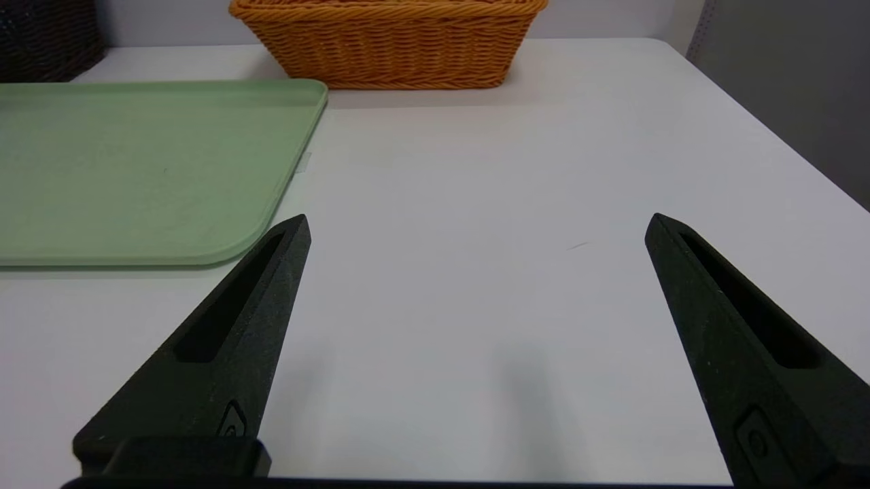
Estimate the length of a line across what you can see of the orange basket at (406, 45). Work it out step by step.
Actual span ~ 24.2 cm
Opposite edges: (264, 44), (519, 44)
Span in the image = 519 - 264 = 255 px
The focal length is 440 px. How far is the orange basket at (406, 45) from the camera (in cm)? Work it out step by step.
Depth = focal length * actual span / span in the image = 440 * 24.2 / 255 = 41.8 cm
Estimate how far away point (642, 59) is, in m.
0.516
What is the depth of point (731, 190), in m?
0.314
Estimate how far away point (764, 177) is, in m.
0.326
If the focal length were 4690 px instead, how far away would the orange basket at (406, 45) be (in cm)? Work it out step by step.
Depth = focal length * actual span / span in the image = 4690 * 24.2 / 255 = 445.1 cm
